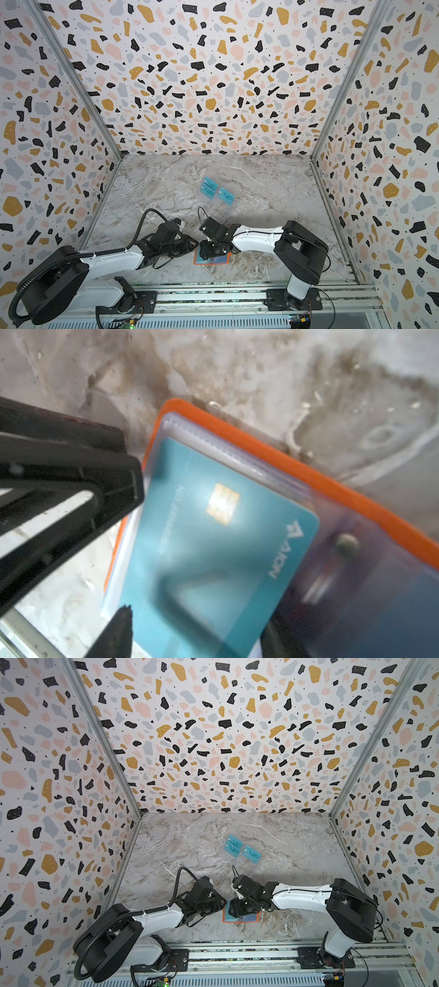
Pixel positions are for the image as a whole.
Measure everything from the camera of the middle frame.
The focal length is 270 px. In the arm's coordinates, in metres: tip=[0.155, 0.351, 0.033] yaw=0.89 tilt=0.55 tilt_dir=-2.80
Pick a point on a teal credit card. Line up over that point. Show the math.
Teal credit card: at (213, 562)
Going straight down, the gripper lands at: (195, 619)
Gap right in the picture ≈ 0.007 m
Gap up in the picture ≈ 0.022 m
Picture right, in the arm's axes = (cos(yaw), sin(yaw)) = (cos(0.89), sin(0.89)) = (0.629, 0.777)
Picture up, in the arm's axes = (-sin(yaw), cos(yaw)) = (-0.777, 0.629)
Move = gap right × picture right + gap up × picture up = 0.007 × (0.629, 0.777) + 0.022 × (-0.777, 0.629) = (-0.013, 0.019) m
Target = tip + move = (0.155, 0.351) + (-0.013, 0.019) = (0.142, 0.370) m
Length of the move = √((-0.013)² + 0.019²) = 0.023 m
Lined up to begin with (within 0.02 m)? 0.023 ≥ 0.02, so no
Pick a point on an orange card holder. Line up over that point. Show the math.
Orange card holder: at (365, 508)
Going straight down, the gripper lands at: (195, 619)
Gap right in the picture ≈ 0.048 m
Gap up in the picture ≈ 0.043 m
Picture right, in the arm's axes = (cos(yaw), sin(yaw)) = (cos(0.89), sin(0.89)) = (0.629, 0.777)
Picture up, in the arm's axes = (-sin(yaw), cos(yaw)) = (-0.777, 0.629)
Move = gap right × picture right + gap up × picture up = 0.048 × (0.629, 0.777) + 0.043 × (-0.777, 0.629) = (-0.003, 0.064) m
Target = tip + move = (0.155, 0.351) + (-0.003, 0.064) = (0.152, 0.415) m
Length of the move = √((-0.003)² + 0.064²) = 0.064 m
Lined up to begin with (within 0.02 m)? 0.064 ≥ 0.02, so no
